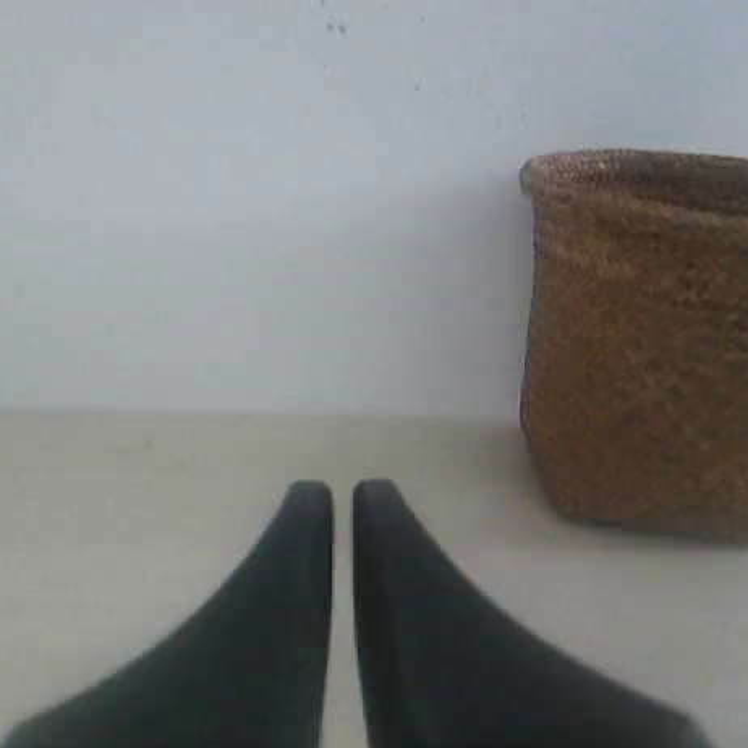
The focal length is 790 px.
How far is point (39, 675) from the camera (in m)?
0.409
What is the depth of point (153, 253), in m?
0.654
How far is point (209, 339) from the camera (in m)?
0.687
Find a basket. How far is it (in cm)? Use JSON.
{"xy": [682, 340], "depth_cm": 48.8}
